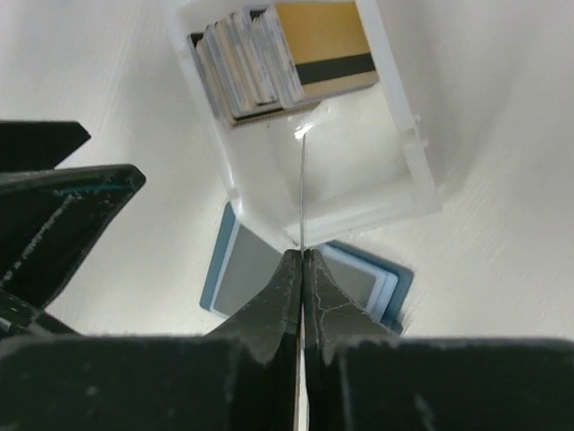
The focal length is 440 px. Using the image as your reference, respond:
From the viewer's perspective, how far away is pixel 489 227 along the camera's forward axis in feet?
1.01

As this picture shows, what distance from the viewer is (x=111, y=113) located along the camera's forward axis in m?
0.38

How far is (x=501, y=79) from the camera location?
0.28m

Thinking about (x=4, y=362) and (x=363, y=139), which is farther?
(x=363, y=139)

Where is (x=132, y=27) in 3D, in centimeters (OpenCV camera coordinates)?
(-12.3, -15.0, 35.3)

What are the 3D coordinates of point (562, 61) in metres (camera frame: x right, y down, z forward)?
(0.177, -0.099, 0.270)

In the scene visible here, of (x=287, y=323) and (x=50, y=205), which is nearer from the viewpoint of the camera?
(x=287, y=323)

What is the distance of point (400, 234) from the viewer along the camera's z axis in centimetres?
32.9

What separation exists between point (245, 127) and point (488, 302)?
21.8 cm

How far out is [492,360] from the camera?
3.2cm

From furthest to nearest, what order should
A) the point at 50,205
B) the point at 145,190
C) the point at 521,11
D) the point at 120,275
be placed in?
the point at 120,275
the point at 145,190
the point at 521,11
the point at 50,205

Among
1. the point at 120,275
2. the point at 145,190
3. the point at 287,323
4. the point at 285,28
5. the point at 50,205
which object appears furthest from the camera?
the point at 120,275

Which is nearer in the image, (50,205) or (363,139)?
(50,205)

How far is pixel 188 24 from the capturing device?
262mm

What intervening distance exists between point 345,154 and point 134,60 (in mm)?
189

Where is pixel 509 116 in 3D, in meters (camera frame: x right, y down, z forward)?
(0.150, -0.067, 0.287)

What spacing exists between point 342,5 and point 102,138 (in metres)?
0.24

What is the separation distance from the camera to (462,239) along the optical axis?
315 millimetres

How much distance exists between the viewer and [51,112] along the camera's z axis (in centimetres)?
39.6

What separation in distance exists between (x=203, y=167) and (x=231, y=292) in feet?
0.35

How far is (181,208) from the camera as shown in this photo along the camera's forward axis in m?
0.38

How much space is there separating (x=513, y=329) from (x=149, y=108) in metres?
0.33

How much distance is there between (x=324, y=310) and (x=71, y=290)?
41.4cm
